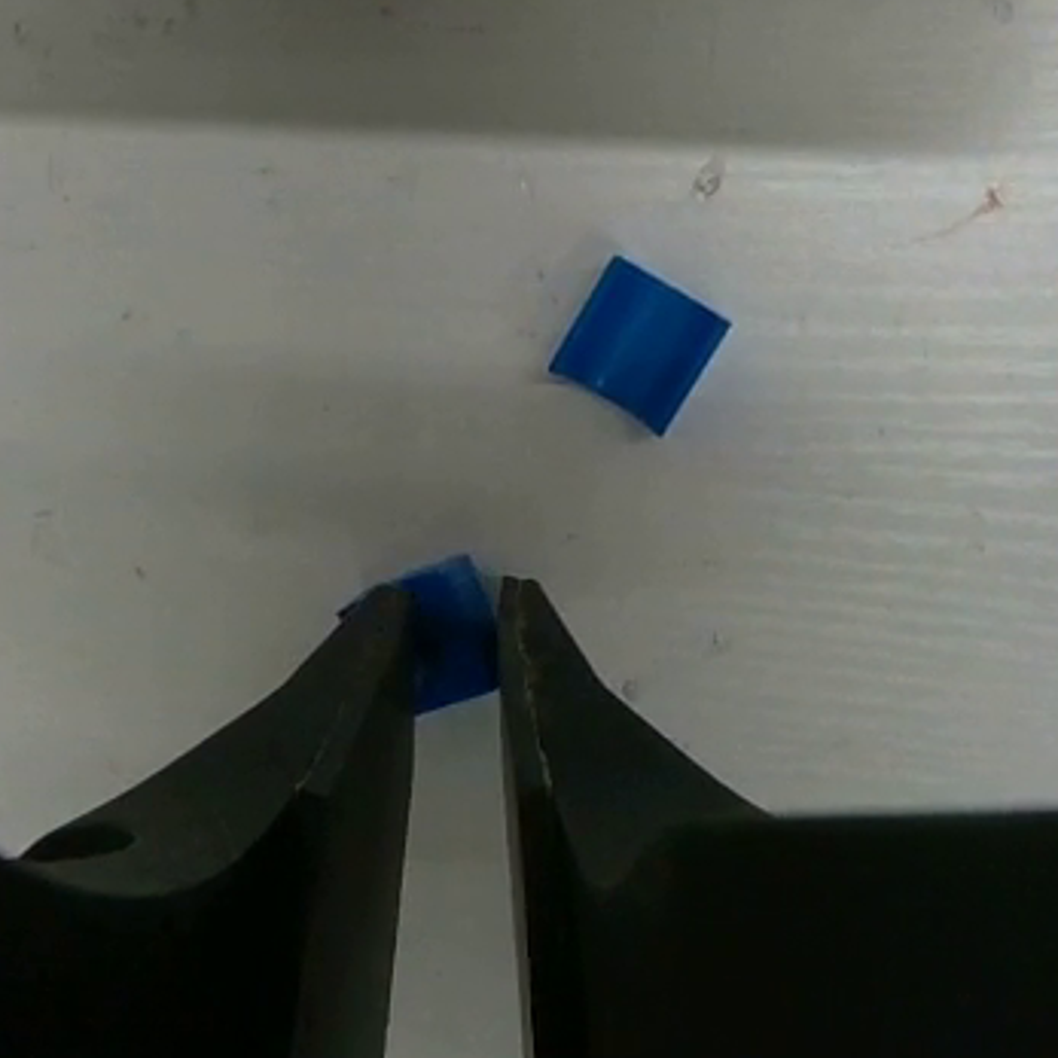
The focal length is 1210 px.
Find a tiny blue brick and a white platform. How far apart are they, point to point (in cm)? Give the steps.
Tiny blue brick: pixel (638, 346), depth ≈ 14.4 cm
White platform: pixel (1053, 498), depth ≈ 14.3 cm
Difference in the image plane ≈ 5.3 cm
Depth difference = 14.4 − 14.3 = 0.1 cm
Straight-line distance = √(difference in the image plane² + depth difference²) = √(5.3² + 0.1²) = 5.3 cm
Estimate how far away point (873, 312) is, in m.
0.143
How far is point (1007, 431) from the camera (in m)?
0.143
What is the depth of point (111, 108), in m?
0.154
